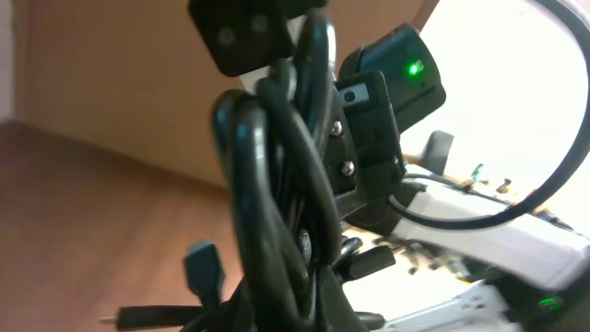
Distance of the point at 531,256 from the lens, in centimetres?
28.0
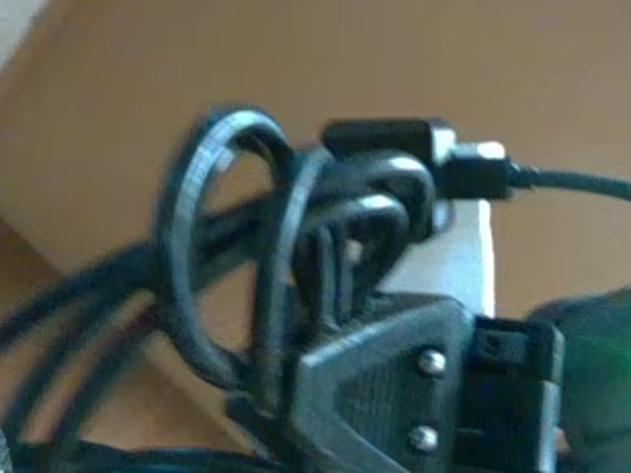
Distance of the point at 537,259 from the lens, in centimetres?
77.2
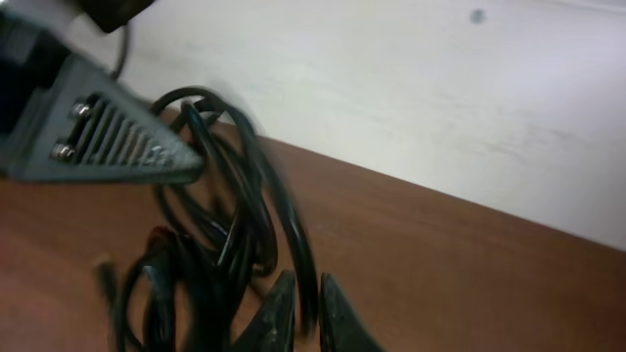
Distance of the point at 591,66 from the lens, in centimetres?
45.0
